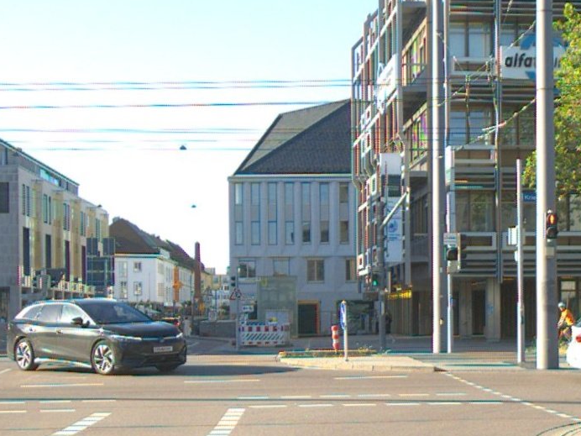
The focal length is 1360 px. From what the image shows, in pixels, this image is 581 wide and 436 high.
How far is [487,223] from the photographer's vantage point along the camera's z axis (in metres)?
66.9

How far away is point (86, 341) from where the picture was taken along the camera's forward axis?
1151 inches

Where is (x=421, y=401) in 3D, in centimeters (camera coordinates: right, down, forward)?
(205, 273, 2097)

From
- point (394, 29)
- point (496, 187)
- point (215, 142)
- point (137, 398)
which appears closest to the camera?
point (137, 398)

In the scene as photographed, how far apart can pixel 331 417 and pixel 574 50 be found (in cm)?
5038

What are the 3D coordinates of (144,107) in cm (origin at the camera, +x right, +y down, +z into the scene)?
(-392, -283, 3726)

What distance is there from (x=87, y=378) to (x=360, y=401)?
8.33 metres

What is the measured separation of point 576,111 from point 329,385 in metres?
34.9

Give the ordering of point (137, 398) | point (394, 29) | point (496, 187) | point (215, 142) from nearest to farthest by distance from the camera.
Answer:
1. point (137, 398)
2. point (215, 142)
3. point (496, 187)
4. point (394, 29)

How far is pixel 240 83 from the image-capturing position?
112 ft

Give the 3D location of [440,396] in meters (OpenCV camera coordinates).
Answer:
(2.48, 2.81, 22.20)

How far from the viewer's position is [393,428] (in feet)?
54.4

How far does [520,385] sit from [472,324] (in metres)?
50.2

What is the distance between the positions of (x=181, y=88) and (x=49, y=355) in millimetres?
7961

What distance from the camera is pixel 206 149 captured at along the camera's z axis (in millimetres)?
37522

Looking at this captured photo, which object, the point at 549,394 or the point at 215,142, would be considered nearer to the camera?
the point at 549,394

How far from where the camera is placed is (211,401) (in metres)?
21.2

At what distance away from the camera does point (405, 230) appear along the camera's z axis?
66.9 metres

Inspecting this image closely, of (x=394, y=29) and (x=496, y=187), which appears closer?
(x=496, y=187)

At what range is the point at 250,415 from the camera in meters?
18.9

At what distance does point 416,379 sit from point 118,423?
9.52m

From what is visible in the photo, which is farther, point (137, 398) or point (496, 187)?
point (496, 187)

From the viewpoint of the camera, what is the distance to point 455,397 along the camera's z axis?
21791 millimetres
